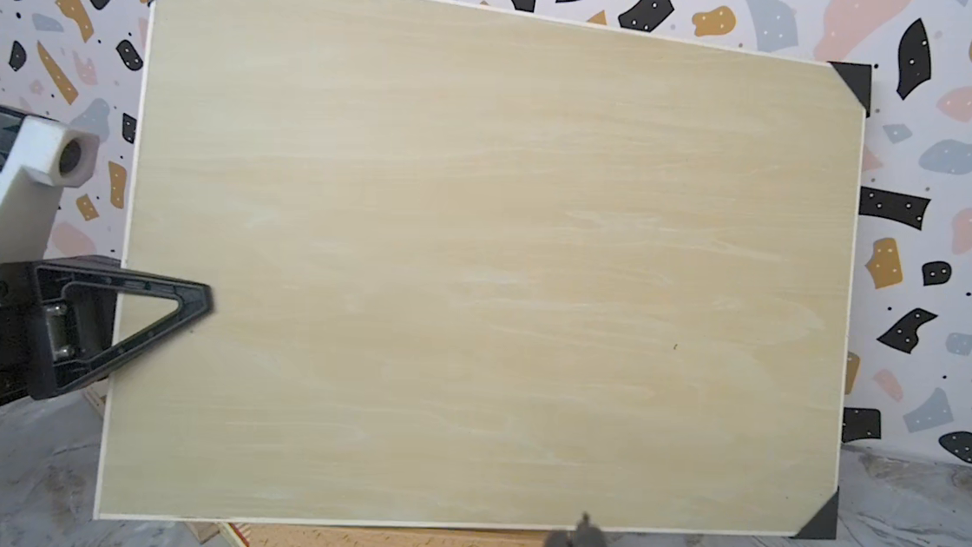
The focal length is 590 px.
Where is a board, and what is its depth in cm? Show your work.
Position in the image: (514, 225)
Edge pixels: (127, 236), (849, 291)
Apparent span = √((849 − 127)² + (291 − 236)²) = 724 px
Actual span ≈ 42.3 cm
Distance from the camera = focal length × actual span ÷ apparent span = 590 × 42.3 ÷ 724 = 34.5 cm
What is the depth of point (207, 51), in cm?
32.0
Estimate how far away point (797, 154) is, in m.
0.372
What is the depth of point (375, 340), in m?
0.334
